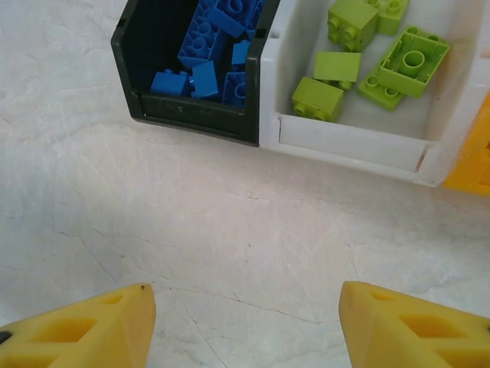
Turning the camera which way, left or right, would succeed in moving the small blue plastic brick at (167,83) toward the centre of the frame?
Left.
Suppose the lime-green plastic brick at (353,18) and a cup placed at the exact middle of the image trade positions. Which way does the cup travel, right or left?
Right.
If the lime-green plastic brick at (353,18) is handed over to where the small blue plastic brick at (167,83) sits, which way does it travel in the image, right or left?
Left.
